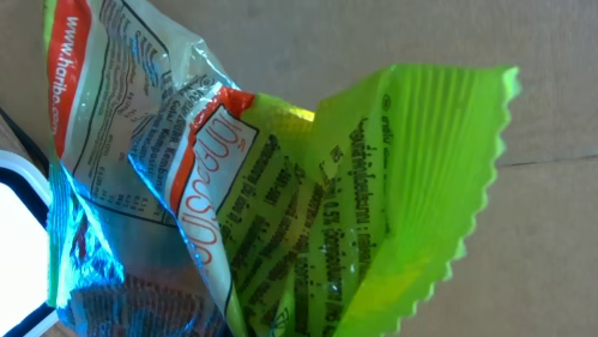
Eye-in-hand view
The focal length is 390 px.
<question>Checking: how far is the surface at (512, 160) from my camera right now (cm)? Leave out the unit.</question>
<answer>17.5</answer>
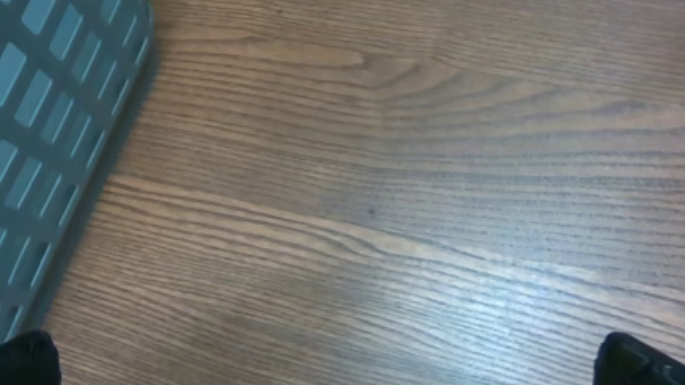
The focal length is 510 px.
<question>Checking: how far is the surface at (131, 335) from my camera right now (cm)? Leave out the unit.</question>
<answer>31.4</answer>
